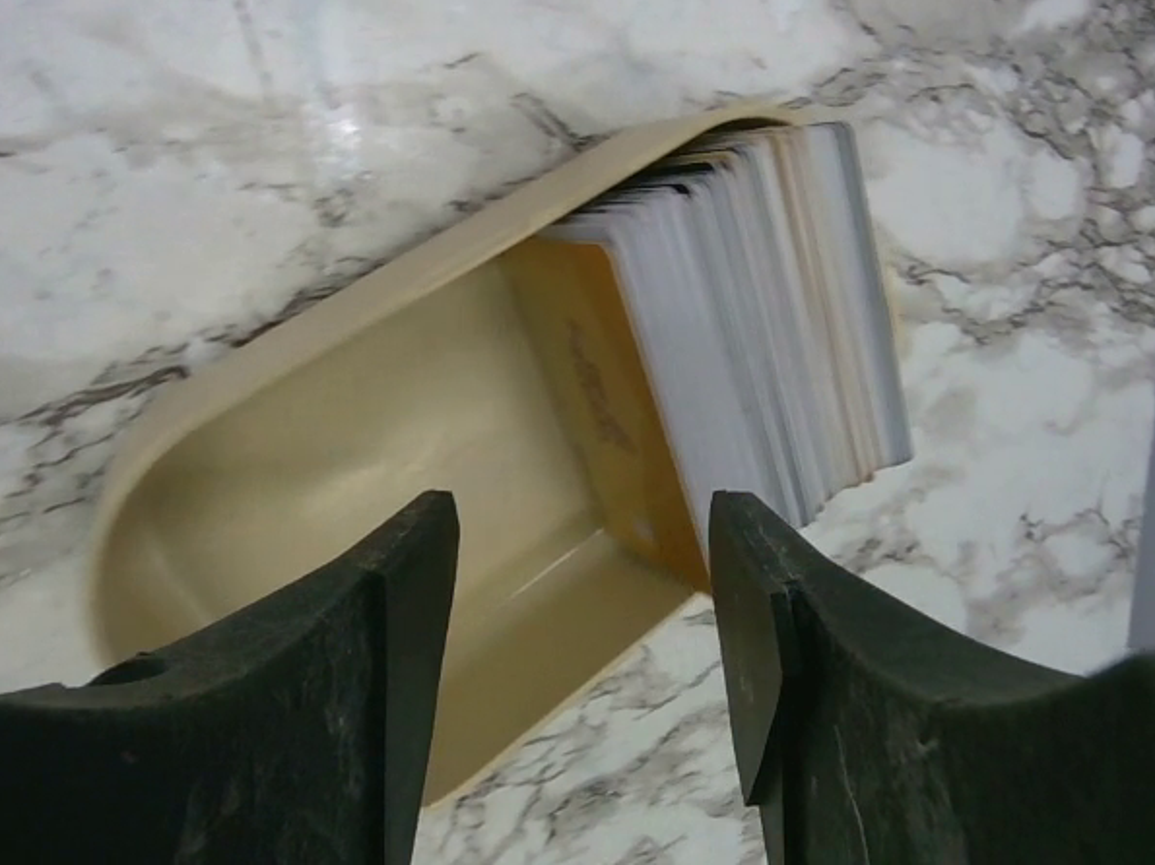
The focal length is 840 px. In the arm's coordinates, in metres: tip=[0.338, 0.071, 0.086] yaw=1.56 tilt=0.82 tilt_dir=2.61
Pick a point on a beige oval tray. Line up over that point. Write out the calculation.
Beige oval tray: at (379, 400)
Going straight down, the gripper lands at: (461, 432)
Error right in the picture ~ -0.020 m
Error up in the picture ~ 0.010 m
Picture right, in the arm's axes = (cos(yaw), sin(yaw)) = (cos(1.56), sin(1.56)) = (0.011, 1.000)
Picture up, in the arm's axes = (-sin(yaw), cos(yaw)) = (-1.000, 0.011)
Move = error right * picture right + error up * picture up = -0.020 * (0.011, 1.000) + 0.010 * (-1.000, 0.011) = (-0.010, -0.020) m
Target = tip + move = (0.338, 0.071) + (-0.010, -0.020) = (0.328, 0.051) m
Length of the move = sqrt((-0.010)**2 + (-0.020)**2) = 0.022 m
Lined up before moving (within 0.02 m)? 0.022 >= 0.02, so no
